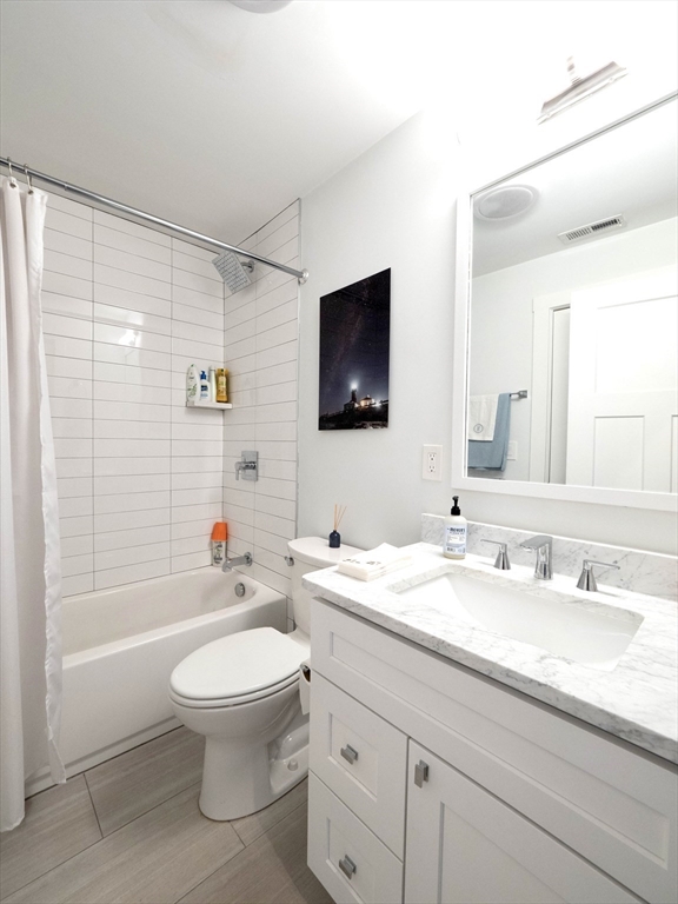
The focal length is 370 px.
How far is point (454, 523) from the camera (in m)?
1.101
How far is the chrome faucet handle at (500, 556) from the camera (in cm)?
103.9
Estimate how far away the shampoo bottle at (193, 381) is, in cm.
225.1
